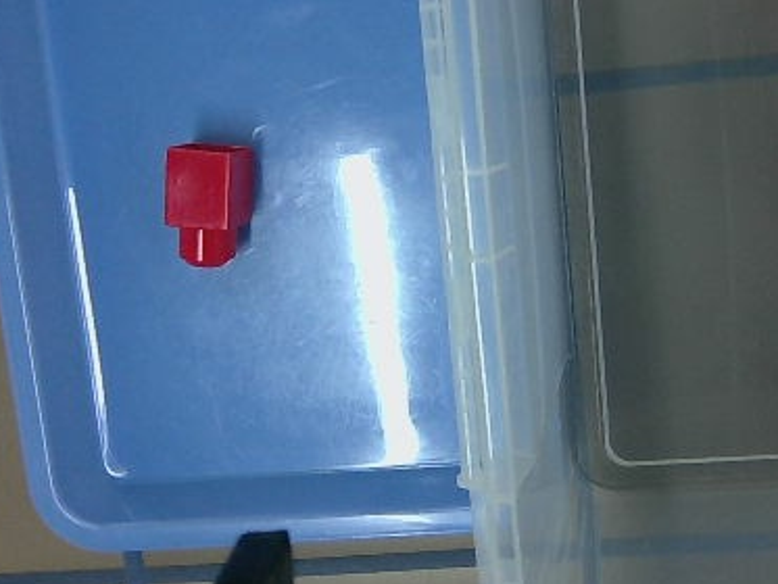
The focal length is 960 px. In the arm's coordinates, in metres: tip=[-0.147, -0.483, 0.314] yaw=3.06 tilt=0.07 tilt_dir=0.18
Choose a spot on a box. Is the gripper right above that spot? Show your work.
Box: pixel (649, 65)
Spot straight below the gripper: (580, 237)
Error right in the picture: about 0.032 m
Error up in the picture: about 0.083 m
Picture right, in the arm's axes = (cos(yaw), sin(yaw)) = (cos(3.06), sin(3.06)) = (-0.997, 0.082)
Picture up, in the arm's axes = (-sin(yaw), cos(yaw)) = (-0.082, -0.997)
Move = error right * picture right + error up * picture up = 0.032 * (-0.997, 0.082) + 0.083 * (-0.082, -0.997) = (-0.039, -0.080) m
Target = tip + move = (-0.147, -0.483) + (-0.039, -0.080) = (-0.186, -0.563) m
Distance to move = sqrt((-0.039)^2 + (-0.080)^2) = 0.089 m
Lined up (within 0.02 m)? 0.089 >= 0.02, so no
